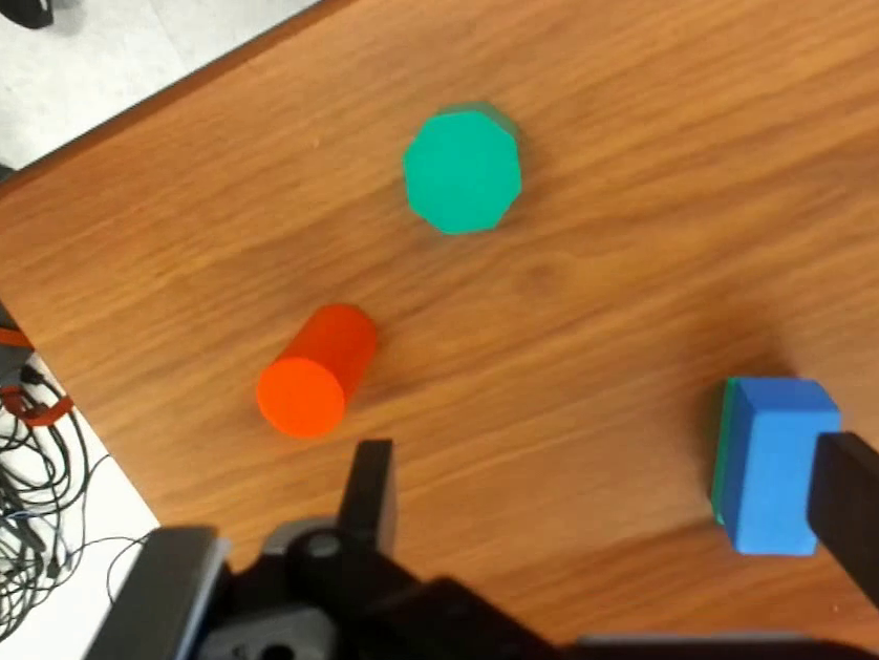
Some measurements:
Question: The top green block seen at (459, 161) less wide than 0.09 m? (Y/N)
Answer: Y

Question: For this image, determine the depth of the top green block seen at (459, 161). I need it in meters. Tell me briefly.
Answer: In camera coordinates, the top green block seen at (459, 161) has a depth of 0.24 m.

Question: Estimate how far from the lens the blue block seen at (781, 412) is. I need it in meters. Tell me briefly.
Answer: In camera coordinates, the blue block seen at (781, 412) has a depth of 0.27 m.

